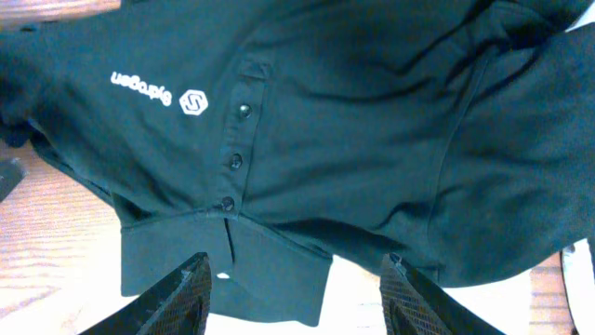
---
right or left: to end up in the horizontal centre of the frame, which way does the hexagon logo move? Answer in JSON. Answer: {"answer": "right"}
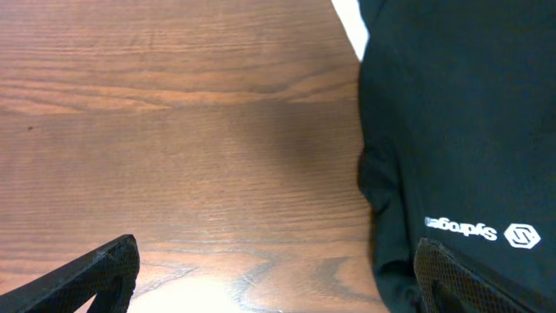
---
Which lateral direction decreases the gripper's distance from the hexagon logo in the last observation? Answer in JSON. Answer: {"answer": "right"}
